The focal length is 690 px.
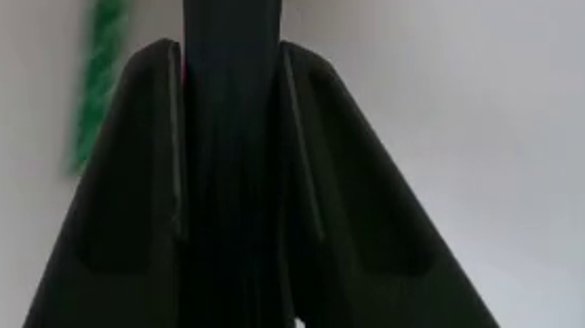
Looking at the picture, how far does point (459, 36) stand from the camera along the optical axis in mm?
280

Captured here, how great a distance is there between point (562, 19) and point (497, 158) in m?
0.060

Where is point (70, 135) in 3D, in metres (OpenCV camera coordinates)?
(-0.089, -0.011, 0.267)

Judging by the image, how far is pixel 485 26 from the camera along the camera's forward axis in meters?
0.281

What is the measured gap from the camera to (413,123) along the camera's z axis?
0.279 m

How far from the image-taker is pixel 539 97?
283mm

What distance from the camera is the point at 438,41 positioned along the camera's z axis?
0.918ft

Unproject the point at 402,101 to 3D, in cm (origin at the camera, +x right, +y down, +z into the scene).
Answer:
(4.2, -2.5, 27.9)

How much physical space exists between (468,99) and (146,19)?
0.129m

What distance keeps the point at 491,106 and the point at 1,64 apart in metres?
0.195

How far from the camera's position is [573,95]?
284 millimetres

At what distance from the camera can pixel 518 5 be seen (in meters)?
0.282

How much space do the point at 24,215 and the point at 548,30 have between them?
0.219 metres

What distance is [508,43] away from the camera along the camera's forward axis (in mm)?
282

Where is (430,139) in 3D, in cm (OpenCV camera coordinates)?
(5.2, -1.0, 27.9)

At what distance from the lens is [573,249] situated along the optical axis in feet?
0.935
